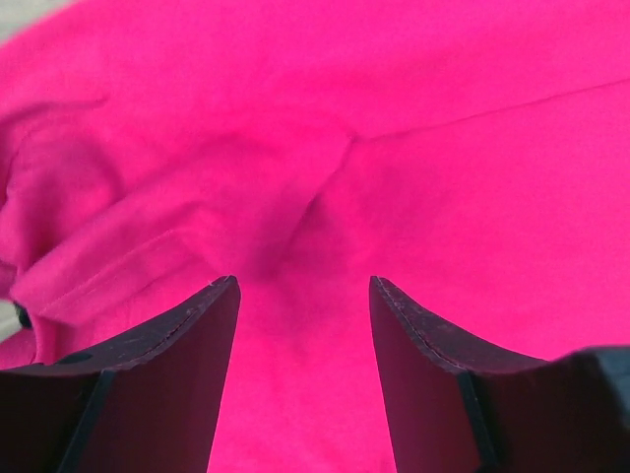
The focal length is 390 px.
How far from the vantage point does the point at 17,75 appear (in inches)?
7.23

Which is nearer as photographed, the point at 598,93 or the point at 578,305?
the point at 598,93

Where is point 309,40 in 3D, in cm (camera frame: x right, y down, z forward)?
(-0.4, -9.5, 18.1)

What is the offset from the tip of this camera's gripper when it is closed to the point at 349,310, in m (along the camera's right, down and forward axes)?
(0.023, 0.021, 0.061)

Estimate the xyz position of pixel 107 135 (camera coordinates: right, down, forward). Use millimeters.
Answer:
(-106, -54, 192)

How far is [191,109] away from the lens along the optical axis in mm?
189

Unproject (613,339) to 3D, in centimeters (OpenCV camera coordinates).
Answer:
(16.8, 5.5, 21.6)

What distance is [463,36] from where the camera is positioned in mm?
180

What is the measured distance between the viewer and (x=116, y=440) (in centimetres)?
6.4

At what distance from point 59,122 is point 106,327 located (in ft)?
0.361

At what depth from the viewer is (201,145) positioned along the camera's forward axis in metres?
0.193

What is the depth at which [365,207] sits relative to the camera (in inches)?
7.79

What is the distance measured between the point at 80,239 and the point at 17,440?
16.4 centimetres

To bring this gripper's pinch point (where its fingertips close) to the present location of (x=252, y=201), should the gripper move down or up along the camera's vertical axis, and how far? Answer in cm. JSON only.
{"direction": "up", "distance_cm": 3.6}

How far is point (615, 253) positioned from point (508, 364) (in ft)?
0.620

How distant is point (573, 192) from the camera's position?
0.197 metres

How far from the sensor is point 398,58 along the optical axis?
0.599ft

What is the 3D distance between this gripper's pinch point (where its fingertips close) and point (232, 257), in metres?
0.064

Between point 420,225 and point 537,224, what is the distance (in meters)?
0.062

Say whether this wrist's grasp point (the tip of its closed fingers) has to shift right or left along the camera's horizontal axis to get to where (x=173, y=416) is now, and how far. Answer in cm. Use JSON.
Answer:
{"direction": "left", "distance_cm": 2.6}

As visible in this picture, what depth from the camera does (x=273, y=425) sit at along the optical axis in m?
0.225

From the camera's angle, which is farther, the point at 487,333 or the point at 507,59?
the point at 487,333

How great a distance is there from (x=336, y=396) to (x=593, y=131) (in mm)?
195

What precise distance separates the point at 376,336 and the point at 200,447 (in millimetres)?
65
